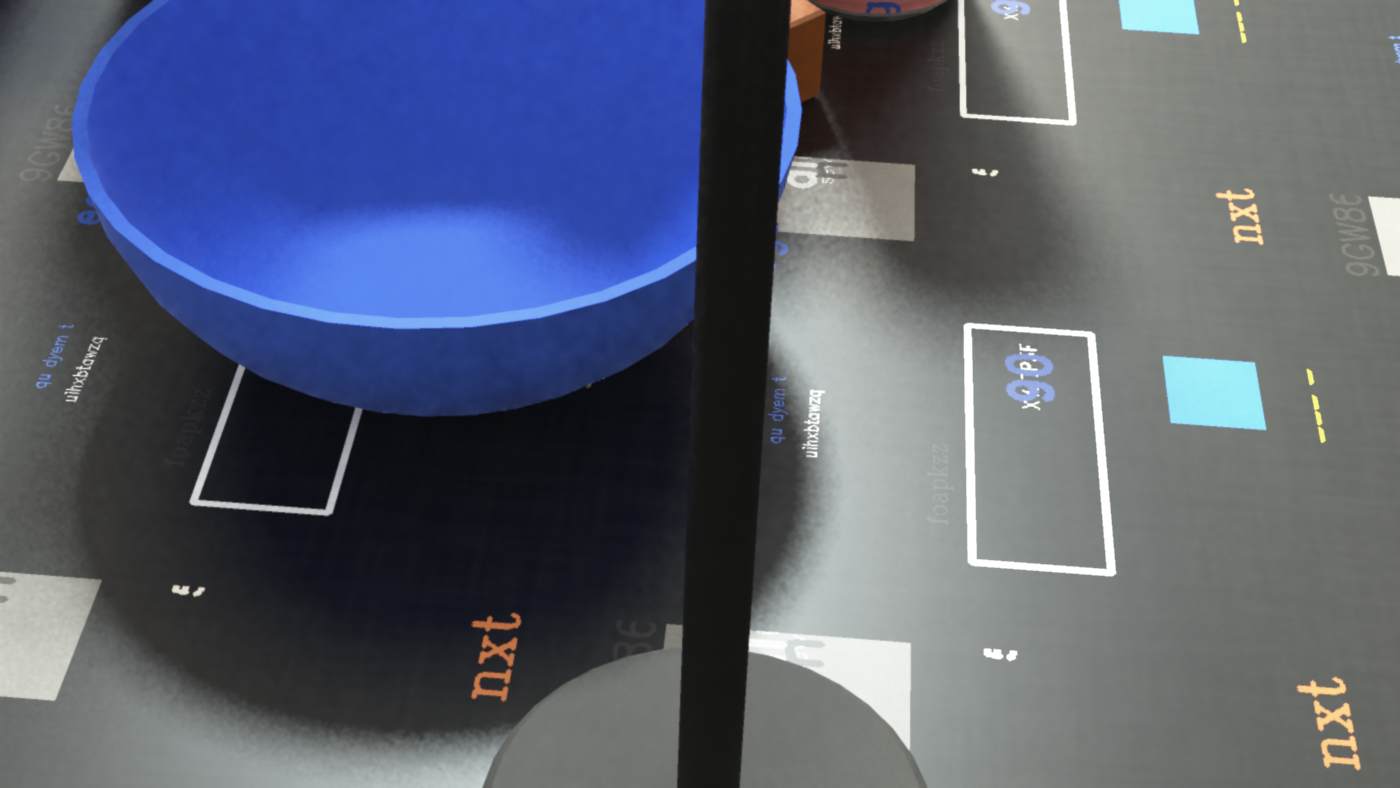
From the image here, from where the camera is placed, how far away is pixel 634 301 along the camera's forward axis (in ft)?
1.36

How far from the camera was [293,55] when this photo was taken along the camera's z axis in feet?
1.67

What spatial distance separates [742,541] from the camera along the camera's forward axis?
1.075ft

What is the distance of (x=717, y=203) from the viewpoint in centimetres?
28.6

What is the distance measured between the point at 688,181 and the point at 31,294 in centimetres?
14.9

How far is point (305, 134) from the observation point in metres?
0.51

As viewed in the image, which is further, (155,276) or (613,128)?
(613,128)

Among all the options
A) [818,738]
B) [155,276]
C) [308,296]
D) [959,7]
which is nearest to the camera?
[818,738]

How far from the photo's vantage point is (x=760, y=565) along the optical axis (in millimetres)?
433

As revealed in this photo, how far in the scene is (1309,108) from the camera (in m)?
0.56

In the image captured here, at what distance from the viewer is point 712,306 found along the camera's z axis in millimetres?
297

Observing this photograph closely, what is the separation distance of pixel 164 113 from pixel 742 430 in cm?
22.1

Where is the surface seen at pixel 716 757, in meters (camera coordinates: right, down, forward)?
(0.003, 0.060, 0.360)

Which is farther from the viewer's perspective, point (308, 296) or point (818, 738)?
point (308, 296)

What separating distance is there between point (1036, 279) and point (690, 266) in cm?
11.6

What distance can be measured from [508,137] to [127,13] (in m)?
0.12

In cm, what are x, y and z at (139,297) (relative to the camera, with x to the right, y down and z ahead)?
(-12.5, -2.2, 48.9)
